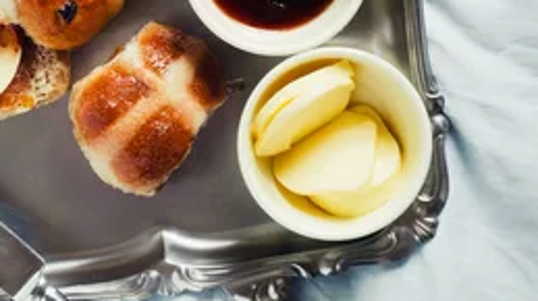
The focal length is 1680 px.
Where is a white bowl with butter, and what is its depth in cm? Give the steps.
Position in the image: (368, 94)
Edges: (269, 214), (410, 81)
Apparent size = √((410 − 269)² + (214 − 81)²) = 194 px
Real size ≈ 7.7 cm
Depth = focal length × real size / apparent size = 1680 × 7.7 / 194 = 66.7 cm
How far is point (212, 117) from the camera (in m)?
0.701
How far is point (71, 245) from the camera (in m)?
0.707
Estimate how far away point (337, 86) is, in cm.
65.6
